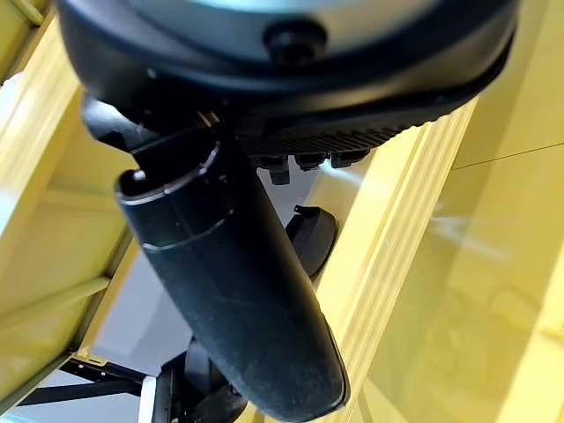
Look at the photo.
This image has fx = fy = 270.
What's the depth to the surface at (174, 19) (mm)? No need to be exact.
41 mm
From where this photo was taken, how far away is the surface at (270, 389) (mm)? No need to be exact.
79 mm
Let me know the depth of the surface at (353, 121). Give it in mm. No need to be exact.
61 mm
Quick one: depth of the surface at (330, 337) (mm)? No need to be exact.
86 mm
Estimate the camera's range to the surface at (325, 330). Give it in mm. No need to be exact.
84 mm
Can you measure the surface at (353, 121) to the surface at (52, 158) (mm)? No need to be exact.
316 mm
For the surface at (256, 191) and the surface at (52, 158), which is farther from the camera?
the surface at (52, 158)
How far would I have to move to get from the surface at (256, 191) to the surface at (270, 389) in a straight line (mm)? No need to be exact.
59 mm
